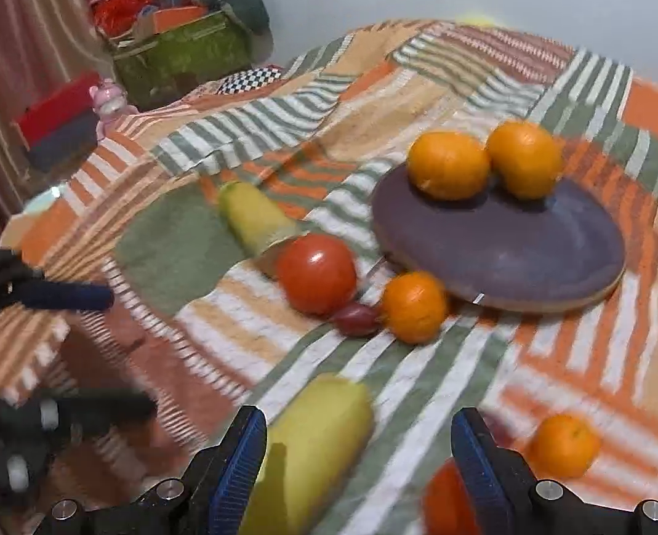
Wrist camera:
### In terms of distance to the camera, which is greater: the small orange mandarin @ column 564, row 444 or the small dark red plum-like fruit @ column 357, row 317?
My answer is the small dark red plum-like fruit.

### how far is it the round dark purple plate @ column 501, row 259 to the small dark red plum-like fruit @ column 357, row 317
Report lengths in cm.
~10.9 centimeters

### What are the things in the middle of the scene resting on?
They are resting on a patterned cloth with green, orange, white and brown stripes.

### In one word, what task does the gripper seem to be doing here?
Sorting

### In terms of distance from the camera, does the round dark purple plate @ column 501, row 259 exceed the long pale-yellow squash-like fruit @ column 298, row 468?
yes

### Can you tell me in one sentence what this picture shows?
Robot gripper fingers reach over a colorful striped cloth scattered with orange fruits, red tomatoes and pale yellow-green produce, with two of the orange fruits on a dark round plate.

